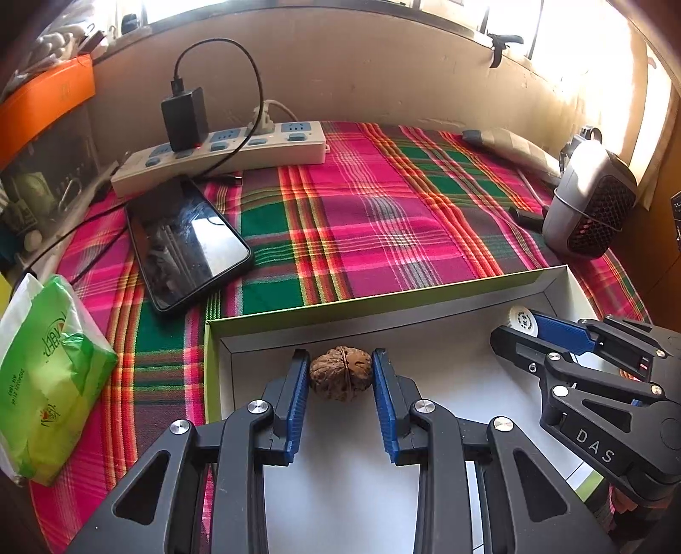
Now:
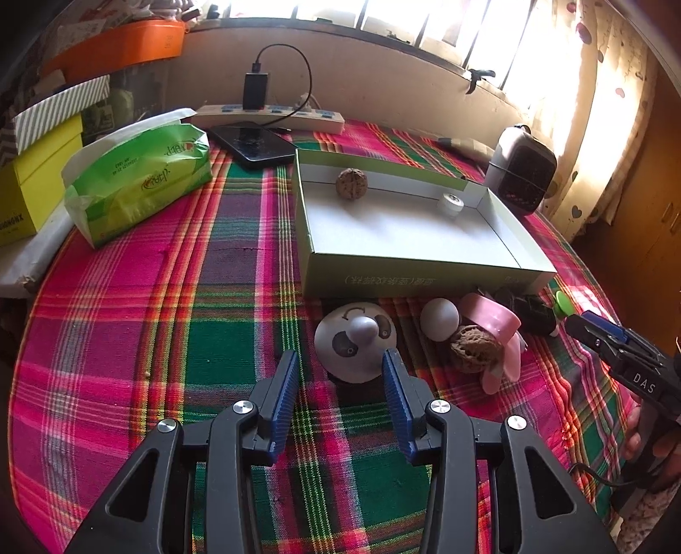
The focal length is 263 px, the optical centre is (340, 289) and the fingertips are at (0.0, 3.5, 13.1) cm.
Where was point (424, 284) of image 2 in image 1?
out of view
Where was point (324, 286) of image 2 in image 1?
out of view
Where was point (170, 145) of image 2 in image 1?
[44, 336]
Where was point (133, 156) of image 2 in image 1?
[17, 370]
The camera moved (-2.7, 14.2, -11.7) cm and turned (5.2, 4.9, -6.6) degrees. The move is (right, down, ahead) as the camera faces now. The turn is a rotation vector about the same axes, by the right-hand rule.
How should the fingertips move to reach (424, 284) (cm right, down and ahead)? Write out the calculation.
In image 1: out of view, so can't triangulate
Estimated depth ≈ 15.9 cm
Right of the camera ≈ 5.3 cm
Down from the camera ≈ -0.3 cm
Offset = (right, down, depth) − fingertips = (5.3, -0.3, 15.9) − (0.0, 3.5, 13.1) = (5.3, -3.8, 2.8) cm
If I closed now, would that point be between the fingertips? no
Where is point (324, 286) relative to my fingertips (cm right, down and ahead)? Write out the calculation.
In image 1: out of view, so can't triangulate
Estimated depth ≈ 14.4 cm
Right of the camera = (x − centre x) × depth ÷ focal length = (324 − 340) × 14.4 ÷ 263 = -0.9 cm
Down from the camera = (y − centre y) × depth ÷ focal length = (286 − 289) × 14.4 ÷ 263 = -0.2 cm
Offset = (right, down, depth) − fingertips = (-0.9, -0.2, 14.4) − (0.0, 3.5, 13.1) = (-0.9, -3.7, 1.3) cm
If I closed now, would that point be between the fingertips? no
